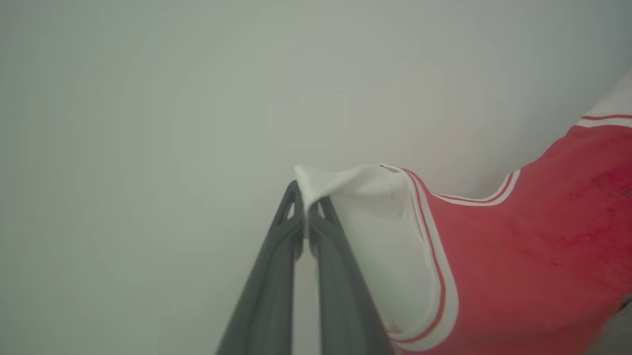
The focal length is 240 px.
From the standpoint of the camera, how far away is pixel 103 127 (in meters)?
0.229

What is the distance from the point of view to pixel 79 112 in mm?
222

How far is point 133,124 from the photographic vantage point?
0.237 metres

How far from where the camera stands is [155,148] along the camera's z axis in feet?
0.825

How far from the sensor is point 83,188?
234mm
